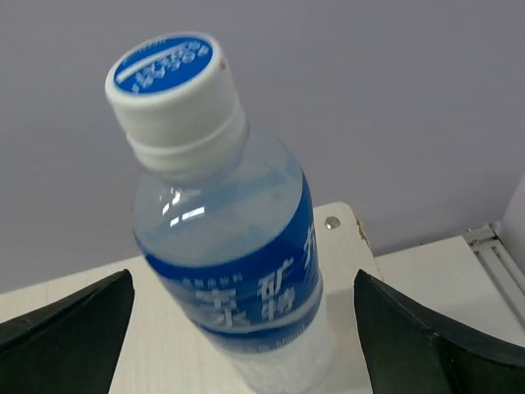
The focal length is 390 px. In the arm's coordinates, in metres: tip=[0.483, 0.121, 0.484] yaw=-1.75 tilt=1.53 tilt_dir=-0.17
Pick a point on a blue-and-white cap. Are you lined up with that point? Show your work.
Blue-and-white cap: pixel (172, 95)
Spot straight below the gripper: (241, 281)
Error right in the picture ≈ 0.005 m, after correcting for the viewing angle (in raw pixels, the point is left of the landing spot)
Error up in the picture ≈ -0.002 m
Picture right, in the arm's axes = (cos(yaw), sin(yaw)) = (cos(-1.75), sin(-1.75)) = (-0.178, -0.984)
Picture up, in the arm's axes = (-sin(yaw), cos(yaw)) = (0.984, -0.178)
Move = error right × picture right + error up × picture up = 0.005 × (-0.178, -0.984) + (-0.002) × (0.984, -0.178) = (-0.003, -0.005) m
New position = tip + move = (0.483, 0.121) + (-0.003, -0.005) = (0.480, 0.116) m
Distance to move = √((-0.003)² + (-0.005)²) = 0.006 m
Lined up (within 0.02 m)? 0.006 < 0.02, so yes
